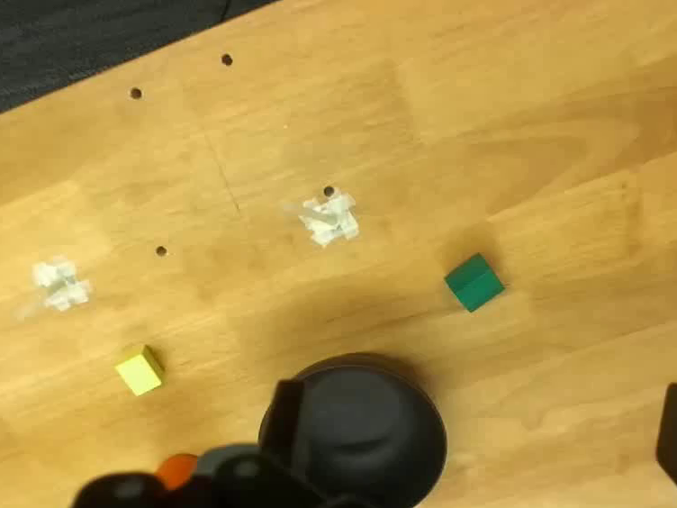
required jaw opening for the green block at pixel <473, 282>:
1.4 inches
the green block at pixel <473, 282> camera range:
22.2 inches
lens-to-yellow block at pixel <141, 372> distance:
23.9 inches
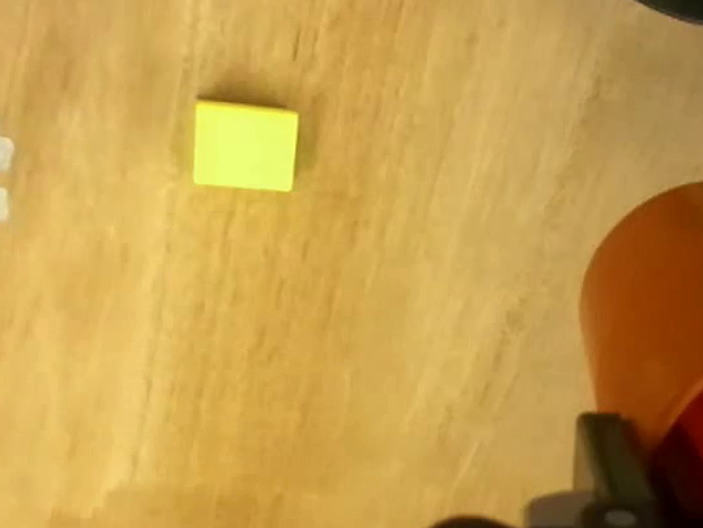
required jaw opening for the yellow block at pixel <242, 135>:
1.3 inches
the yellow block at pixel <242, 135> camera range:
13.0 inches
